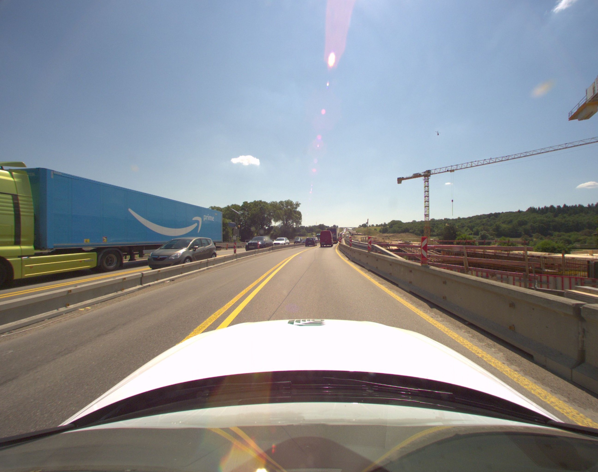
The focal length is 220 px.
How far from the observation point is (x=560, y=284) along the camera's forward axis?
16.1 m

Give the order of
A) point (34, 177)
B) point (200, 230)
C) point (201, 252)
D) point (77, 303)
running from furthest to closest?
point (200, 230) > point (201, 252) > point (34, 177) > point (77, 303)

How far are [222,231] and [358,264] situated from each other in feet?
47.4

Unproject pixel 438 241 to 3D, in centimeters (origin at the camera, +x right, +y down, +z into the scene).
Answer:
(2285, 111, 3784)

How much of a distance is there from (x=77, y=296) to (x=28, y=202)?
5.56 meters

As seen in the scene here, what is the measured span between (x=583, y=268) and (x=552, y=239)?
206ft

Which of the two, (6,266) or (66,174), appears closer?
(6,266)

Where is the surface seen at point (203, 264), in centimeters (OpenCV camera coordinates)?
(-461, 135, 1039)

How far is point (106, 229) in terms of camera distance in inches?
400

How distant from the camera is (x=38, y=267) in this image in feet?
25.3

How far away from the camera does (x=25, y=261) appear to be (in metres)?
7.55

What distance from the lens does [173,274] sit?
8.21 metres

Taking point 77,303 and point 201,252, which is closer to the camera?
point 77,303

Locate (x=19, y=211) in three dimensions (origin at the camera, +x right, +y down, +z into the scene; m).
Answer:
(-9.21, -0.74, 7.26)

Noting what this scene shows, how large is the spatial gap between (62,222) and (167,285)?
529 cm

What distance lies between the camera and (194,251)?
37.5 ft

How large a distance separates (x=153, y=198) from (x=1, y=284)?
7104 mm

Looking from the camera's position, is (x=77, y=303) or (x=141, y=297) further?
(x=141, y=297)

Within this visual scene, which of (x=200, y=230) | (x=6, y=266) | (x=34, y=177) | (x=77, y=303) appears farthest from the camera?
(x=200, y=230)

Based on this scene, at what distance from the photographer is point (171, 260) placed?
1038 centimetres

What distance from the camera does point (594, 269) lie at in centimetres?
1523

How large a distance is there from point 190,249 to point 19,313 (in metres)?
7.37

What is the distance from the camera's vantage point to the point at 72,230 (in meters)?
8.80
